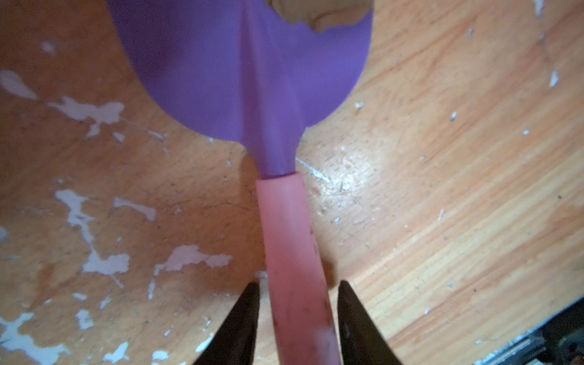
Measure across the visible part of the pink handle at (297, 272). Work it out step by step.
Actual size ≈ 1.9 cm
Endpoints: (268, 277), (322, 268)
Apparent size = √((322 - 268)² + (277 - 268)²) = 55 px
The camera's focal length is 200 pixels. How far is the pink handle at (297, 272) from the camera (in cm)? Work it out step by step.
Distance from the camera = focal length · actual size / apparent size = 200 · 1.9 / 55 = 6.9 cm
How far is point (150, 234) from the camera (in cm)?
7.9
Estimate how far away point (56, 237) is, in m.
0.074
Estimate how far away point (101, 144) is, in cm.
6.7
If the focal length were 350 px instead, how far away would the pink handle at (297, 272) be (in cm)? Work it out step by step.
Distance from the camera = focal length · actual size / apparent size = 350 · 1.9 / 55 = 12.1 cm
